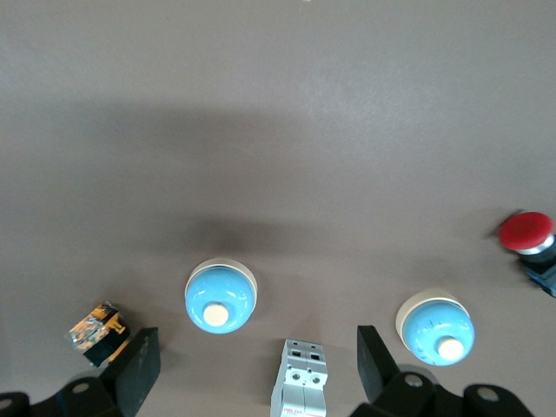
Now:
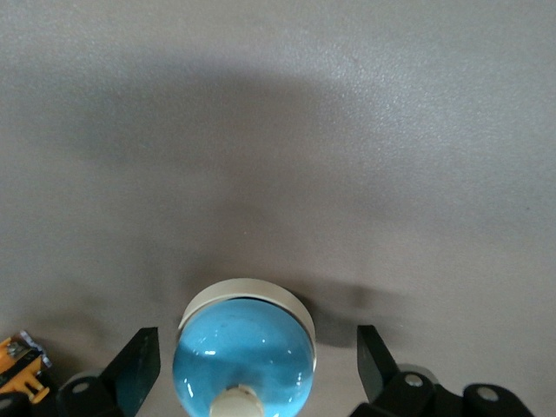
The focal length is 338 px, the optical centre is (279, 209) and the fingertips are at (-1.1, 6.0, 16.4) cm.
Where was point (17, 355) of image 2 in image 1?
[106, 312]
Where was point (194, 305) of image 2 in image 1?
[193, 274]
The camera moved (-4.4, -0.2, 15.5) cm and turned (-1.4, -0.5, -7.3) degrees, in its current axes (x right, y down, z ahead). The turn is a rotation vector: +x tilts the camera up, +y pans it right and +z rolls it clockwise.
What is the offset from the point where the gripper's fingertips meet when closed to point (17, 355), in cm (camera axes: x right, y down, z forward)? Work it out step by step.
In image 1: (106, 312)
Lens distortion: small
With the camera's turn undone = (106, 312) rotated by (1.4, 0.5, 7.3) degrees = (100, 280)
Shift in x = 100 - 17 = 83 px
Pixels from centre = 100 - 279 = -179 px
Depth = (focal length * move right - pixels from centre * move ahead) / shift = (338 * (-4.4) - (-179) * 15.5) / 83 = (-1487.2 - (-2774.5)) / 83 = 1287.3 / 83 = 15.5 cm
Right of the camera ≈ -12.2 cm
Down from the camera ≈ 6.7 cm
From the fingertips = (right, down, depth) - fingertips = (-12.2, 6.7, 15.5) - (-1.1, 6.0, 16.4) = (-11.1, 0.7, -0.9) cm
Between the fingers? no
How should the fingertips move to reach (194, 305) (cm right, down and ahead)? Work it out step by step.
In image 1: (193, 274)
Lens distortion: small
With the camera's turn undone = (193, 274) rotated by (1.4, 0.5, 7.3) degrees = (189, 254)
Shift in y = 254 - 305 = -51 px
Pixels from centre = 254 - 209 = 45 px
Depth = (focal length * move down - pixels from centre * move ahead) / shift = (338 * (-0.2) - 45 * 15.5) / (-51) = (-67.6 - 697.5) / (-51) = -765.1 / (-51) = 15.0 cm
Right of the camera = (x - centre x) * depth / focal length = (194 - 279) * 15.0 / 338 = -3.8 cm
Down from the camera = (y - centre y) * depth / focal length = (305 - 209) * 15.0 / 338 = 4.3 cm
From the fingertips = (right, down, depth) - fingertips = (-3.8, 4.3, 15.0) - (-1.1, 6.0, 16.4) = (-2.7, -1.7, -1.4) cm
Between the fingers? no
